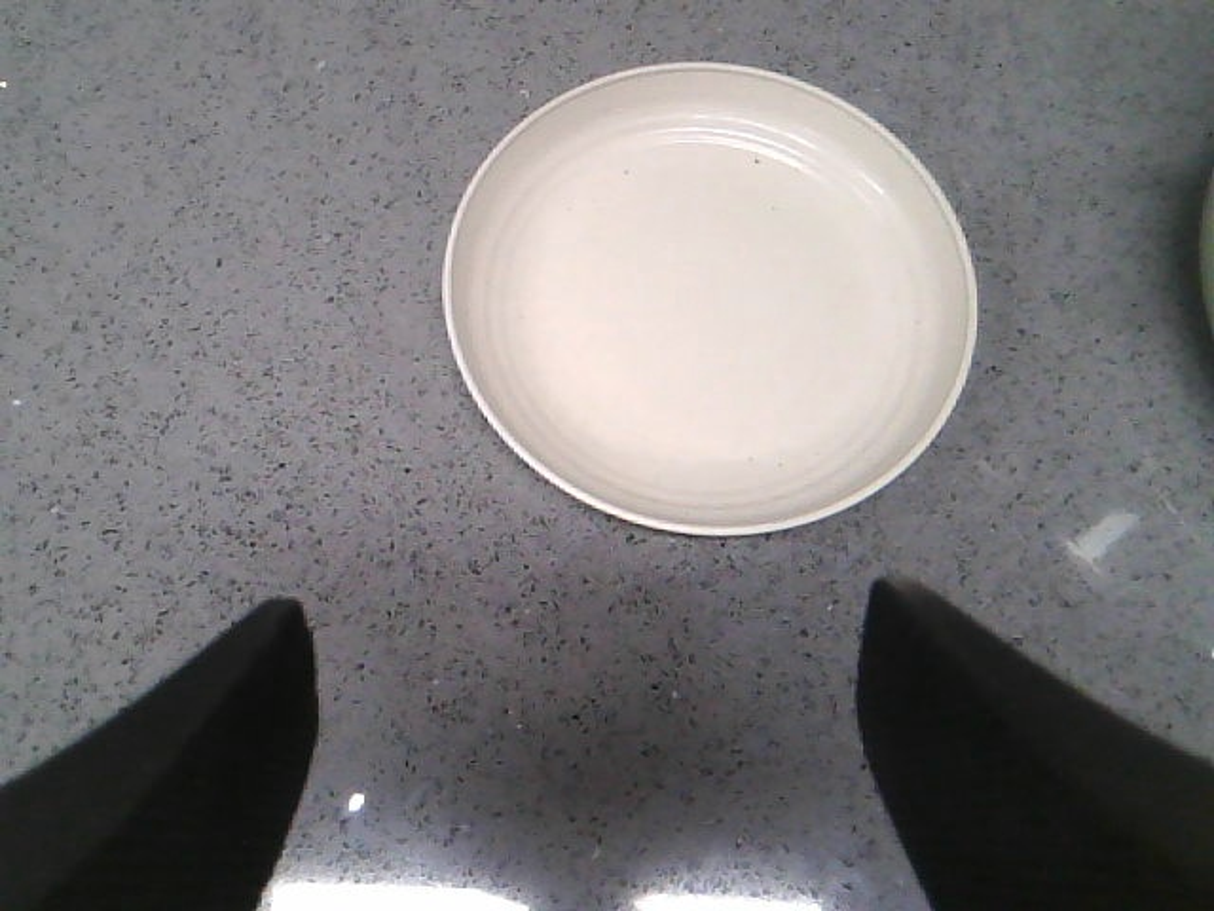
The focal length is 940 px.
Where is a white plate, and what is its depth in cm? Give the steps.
Position in the image: (710, 298)
Edge pixels: (447, 246), (970, 351)
Size in pixels = √((970 − 447)² + (351 − 246)²) = 533 px
Real size ≈ 19.3 cm
Depth = focal length × real size / size in pixels = 940 × 19.3 / 533 = 34.0 cm
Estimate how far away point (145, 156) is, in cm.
40.1
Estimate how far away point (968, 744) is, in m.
0.092
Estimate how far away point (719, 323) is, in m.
0.362
